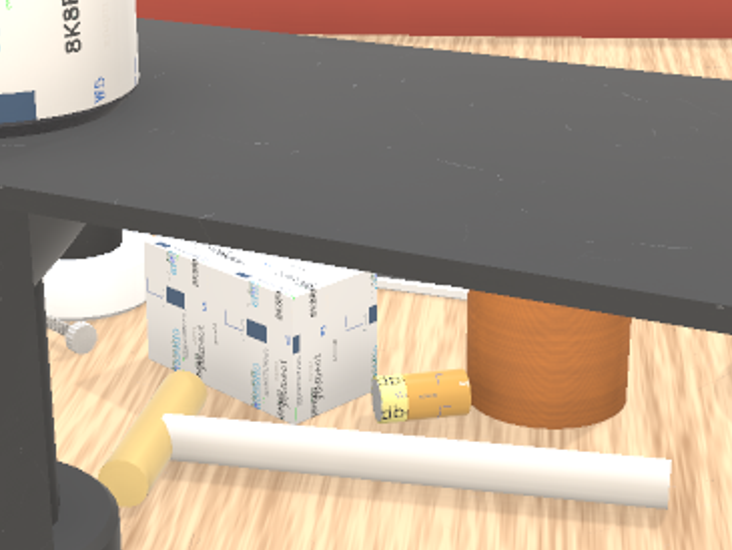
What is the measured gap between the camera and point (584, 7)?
1768mm

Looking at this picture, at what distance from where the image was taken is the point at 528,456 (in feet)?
2.886

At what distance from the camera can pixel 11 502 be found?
23.71 inches

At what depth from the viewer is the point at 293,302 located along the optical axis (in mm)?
938

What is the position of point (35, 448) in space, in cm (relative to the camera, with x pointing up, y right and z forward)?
(-6.1, -11.6, 61.1)

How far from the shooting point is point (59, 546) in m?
0.771

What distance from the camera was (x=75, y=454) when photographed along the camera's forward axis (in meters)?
0.931

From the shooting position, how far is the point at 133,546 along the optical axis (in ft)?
2.758

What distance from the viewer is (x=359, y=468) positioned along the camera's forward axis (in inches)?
35.14

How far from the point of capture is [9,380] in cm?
59.0
